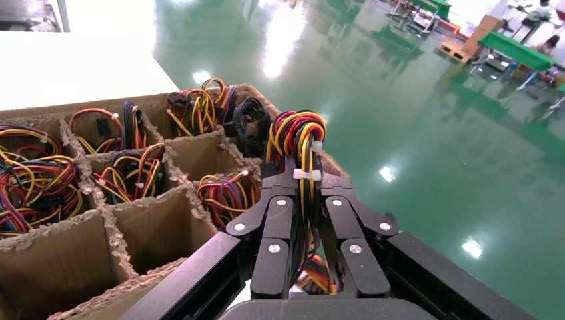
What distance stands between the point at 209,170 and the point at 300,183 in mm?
332

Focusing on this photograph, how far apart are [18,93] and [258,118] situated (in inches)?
28.19

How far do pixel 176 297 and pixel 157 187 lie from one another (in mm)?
320

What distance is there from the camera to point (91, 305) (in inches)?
8.29

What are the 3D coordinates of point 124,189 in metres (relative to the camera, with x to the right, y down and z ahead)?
(-0.178, 0.029, 0.323)

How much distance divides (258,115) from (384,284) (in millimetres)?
414

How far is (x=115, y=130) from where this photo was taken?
1.257 ft

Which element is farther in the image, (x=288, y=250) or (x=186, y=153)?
(x=186, y=153)

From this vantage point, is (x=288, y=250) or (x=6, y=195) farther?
(x=6, y=195)

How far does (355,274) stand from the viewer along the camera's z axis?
0.257ft

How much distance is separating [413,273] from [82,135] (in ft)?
1.37

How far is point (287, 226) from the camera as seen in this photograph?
0.10m

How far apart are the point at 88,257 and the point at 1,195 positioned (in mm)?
99

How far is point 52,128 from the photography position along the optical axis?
34.4cm

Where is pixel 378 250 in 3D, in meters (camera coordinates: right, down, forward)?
(0.032, 0.030, 0.099)

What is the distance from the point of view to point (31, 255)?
0.26 m

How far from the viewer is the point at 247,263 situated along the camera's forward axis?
9.9 centimetres

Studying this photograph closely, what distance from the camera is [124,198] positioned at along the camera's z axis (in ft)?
1.03

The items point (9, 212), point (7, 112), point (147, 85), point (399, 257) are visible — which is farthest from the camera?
point (147, 85)

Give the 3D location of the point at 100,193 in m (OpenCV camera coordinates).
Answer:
(-0.190, 0.031, 0.298)

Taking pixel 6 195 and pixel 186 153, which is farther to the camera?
pixel 186 153

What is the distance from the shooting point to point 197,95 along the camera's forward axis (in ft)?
1.39

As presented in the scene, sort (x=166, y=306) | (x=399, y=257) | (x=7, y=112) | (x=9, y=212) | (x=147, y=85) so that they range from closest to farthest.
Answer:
(x=166, y=306)
(x=399, y=257)
(x=9, y=212)
(x=7, y=112)
(x=147, y=85)
